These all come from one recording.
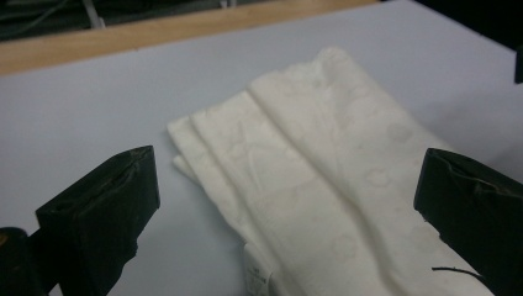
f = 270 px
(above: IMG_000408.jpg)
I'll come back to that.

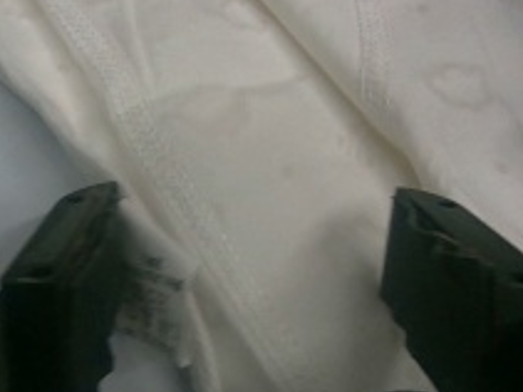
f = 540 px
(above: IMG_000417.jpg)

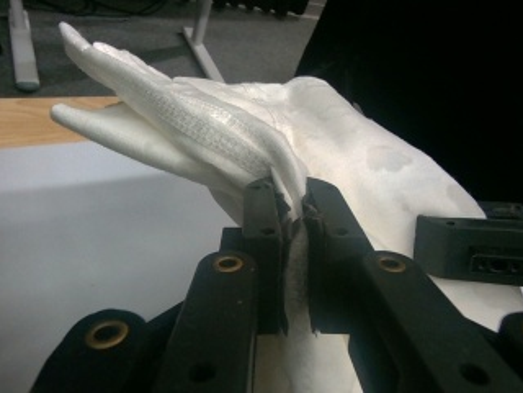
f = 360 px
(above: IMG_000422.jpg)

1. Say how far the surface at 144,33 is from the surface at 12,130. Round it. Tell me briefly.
About 1.55 m, straight-line.
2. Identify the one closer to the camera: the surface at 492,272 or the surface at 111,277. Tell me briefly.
The surface at 492,272, it seems.
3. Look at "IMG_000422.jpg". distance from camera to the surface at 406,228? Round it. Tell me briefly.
Around 0.14 m.
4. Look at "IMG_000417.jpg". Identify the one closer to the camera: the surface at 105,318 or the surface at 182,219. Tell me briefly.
I'd say the surface at 105,318.
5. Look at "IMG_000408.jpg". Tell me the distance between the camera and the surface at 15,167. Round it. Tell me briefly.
Looks like 0.17 m.
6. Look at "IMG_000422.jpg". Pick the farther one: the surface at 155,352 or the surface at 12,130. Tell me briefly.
the surface at 12,130
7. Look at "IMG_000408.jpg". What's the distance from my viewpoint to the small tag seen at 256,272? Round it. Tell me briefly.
The small tag seen at 256,272 sits about 0.13 m away.
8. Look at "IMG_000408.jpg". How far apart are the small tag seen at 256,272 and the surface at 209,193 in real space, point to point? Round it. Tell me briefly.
It comes to 0.05 m.
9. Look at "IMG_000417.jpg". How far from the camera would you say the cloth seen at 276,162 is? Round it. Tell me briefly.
Depth: 0.11 m.
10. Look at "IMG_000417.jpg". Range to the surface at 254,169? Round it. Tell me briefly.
Its depth is about 0.11 m.
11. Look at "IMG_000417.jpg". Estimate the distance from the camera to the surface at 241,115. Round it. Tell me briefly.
The depth is 0.12 m.
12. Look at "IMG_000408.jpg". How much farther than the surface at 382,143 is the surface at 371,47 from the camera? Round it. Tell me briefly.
Close to 0.13 m.
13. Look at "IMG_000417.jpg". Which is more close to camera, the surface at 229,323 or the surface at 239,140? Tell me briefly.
The surface at 229,323, it seems.
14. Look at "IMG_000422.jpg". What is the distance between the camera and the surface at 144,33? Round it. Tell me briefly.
It's roughly 1.70 m from the lens.
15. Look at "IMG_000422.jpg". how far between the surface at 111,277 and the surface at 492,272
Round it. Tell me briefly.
It comes to 0.25 m.
